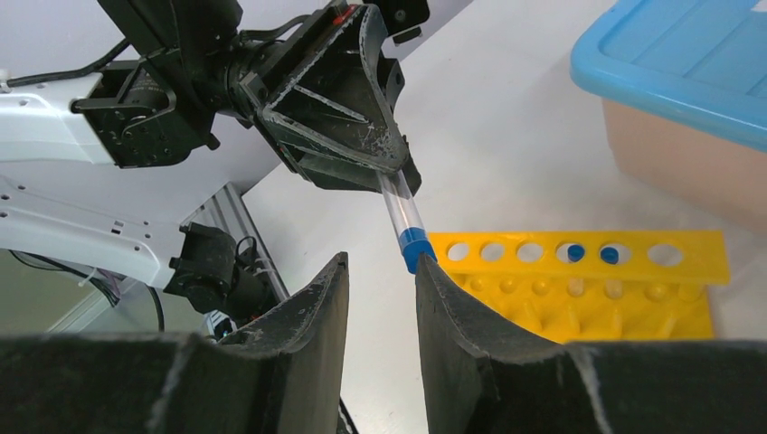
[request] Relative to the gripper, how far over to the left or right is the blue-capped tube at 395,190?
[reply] Right: 0.6 cm.
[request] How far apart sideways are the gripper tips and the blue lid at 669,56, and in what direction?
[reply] Right: 22.5 cm.
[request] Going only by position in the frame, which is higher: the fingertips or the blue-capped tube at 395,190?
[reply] The blue-capped tube at 395,190.
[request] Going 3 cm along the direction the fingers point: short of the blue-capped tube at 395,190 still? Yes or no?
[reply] Yes.
